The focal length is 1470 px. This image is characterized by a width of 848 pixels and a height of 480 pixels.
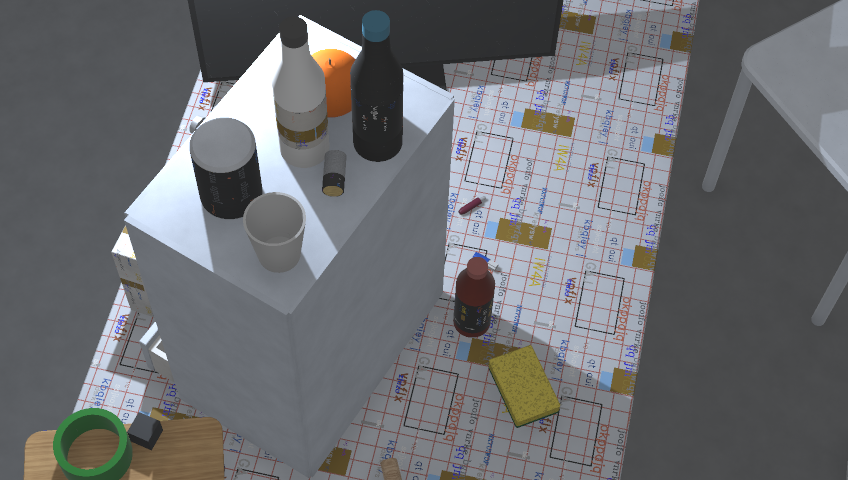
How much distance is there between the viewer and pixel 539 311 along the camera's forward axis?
7.353 feet

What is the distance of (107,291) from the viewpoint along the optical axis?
120.13 inches

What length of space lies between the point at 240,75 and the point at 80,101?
3.500 feet

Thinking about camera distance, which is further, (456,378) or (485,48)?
(485,48)

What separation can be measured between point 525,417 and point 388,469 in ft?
0.70

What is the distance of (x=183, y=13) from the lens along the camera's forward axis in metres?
3.42

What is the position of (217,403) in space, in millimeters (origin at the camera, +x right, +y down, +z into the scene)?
(-291, 231, 2070)

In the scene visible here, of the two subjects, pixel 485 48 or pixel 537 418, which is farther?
pixel 485 48

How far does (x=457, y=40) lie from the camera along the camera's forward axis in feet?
7.61

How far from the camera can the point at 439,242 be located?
2085 mm

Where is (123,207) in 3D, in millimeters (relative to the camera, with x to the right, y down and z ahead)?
(-646, -70, 3154)

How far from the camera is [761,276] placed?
3.10 m

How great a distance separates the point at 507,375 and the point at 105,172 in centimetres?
136.7

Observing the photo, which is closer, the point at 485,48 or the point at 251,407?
the point at 251,407

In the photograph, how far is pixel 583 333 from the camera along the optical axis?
2224 millimetres

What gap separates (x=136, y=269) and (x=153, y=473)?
316mm

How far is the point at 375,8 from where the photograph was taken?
2228 mm

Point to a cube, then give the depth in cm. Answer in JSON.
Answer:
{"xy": [145, 431], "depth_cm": 192.8}
